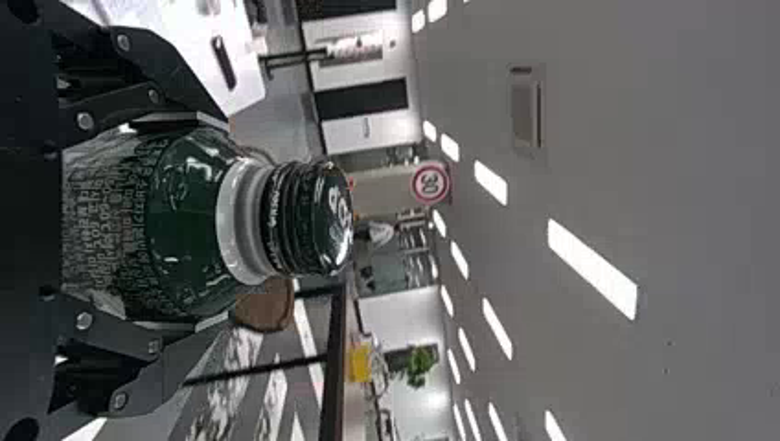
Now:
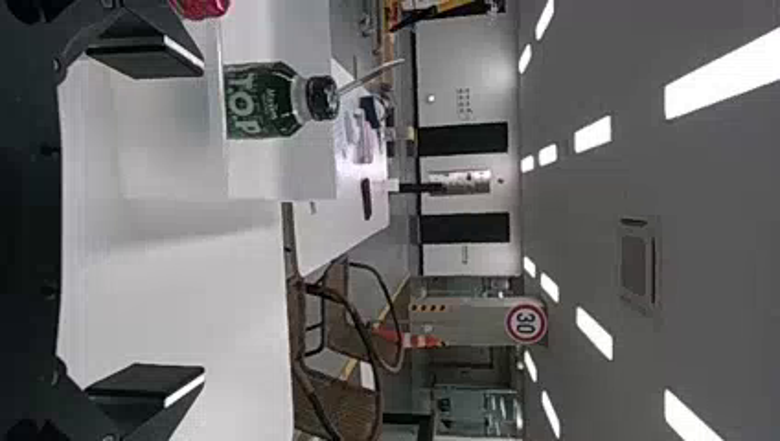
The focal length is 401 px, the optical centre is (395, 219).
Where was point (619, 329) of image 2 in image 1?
[512, 175]
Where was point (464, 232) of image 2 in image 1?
[362, 103]
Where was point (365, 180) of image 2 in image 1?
[216, 38]
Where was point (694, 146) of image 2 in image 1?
out of view
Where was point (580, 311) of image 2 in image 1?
[478, 164]
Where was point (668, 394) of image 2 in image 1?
[551, 222]
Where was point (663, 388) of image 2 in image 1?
[548, 218]
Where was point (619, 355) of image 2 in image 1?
[512, 199]
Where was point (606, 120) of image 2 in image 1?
out of view
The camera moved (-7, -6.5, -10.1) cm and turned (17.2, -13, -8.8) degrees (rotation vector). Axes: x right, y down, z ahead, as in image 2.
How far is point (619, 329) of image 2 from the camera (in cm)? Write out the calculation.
Same point in image 1: (512, 175)
Lens distortion: small
Without the rotation = (512, 175) rotated by (-17.2, 13, 8.8) degrees = (620, 327)
Shift in y = 327 − 329 = -2 px, too small to triangulate
Depth ≈ 406.8 cm
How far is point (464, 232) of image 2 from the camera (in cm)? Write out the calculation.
Same point in image 1: (362, 103)
Lens distortion: small
Without the rotation = (362, 103) rotated by (-17.2, 13, 8.8) degrees = (462, 229)
Shift in y = 229 − 232 = -3 px, too small to triangulate
Depth ≈ 865.7 cm
